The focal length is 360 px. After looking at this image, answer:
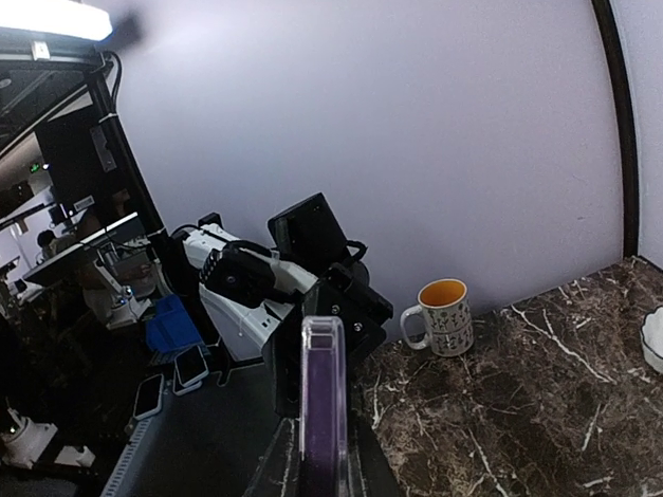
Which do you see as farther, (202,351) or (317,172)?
(202,351)

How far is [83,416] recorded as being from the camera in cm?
198.6

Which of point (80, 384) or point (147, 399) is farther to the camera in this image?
point (80, 384)

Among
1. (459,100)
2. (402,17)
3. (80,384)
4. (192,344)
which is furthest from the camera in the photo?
(80,384)

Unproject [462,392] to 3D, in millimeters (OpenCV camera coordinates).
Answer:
(213, 233, 531)

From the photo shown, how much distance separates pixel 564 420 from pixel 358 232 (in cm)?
48.2

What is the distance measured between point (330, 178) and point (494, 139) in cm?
31.8

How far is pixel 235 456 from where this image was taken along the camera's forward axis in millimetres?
543

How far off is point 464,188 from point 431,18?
1.049 ft

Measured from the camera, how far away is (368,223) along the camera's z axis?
0.68 m

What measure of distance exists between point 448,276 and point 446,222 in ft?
0.38

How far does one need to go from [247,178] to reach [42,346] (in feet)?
10.26

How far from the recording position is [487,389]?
0.52m

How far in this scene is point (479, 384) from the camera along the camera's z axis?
0.53 metres

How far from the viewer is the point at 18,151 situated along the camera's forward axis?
3.35 m

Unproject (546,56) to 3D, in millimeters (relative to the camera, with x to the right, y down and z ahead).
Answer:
(412, -365, 543)

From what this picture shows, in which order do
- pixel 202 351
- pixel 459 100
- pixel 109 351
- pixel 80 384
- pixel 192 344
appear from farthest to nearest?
pixel 109 351, pixel 80 384, pixel 192 344, pixel 202 351, pixel 459 100

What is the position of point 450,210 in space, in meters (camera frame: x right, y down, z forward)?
(0.228, -0.071, 0.665)

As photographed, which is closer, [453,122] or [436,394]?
[436,394]

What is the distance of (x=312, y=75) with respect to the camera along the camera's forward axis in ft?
1.88

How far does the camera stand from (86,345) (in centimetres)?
288.2

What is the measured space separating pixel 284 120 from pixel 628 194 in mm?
764

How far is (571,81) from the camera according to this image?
559mm
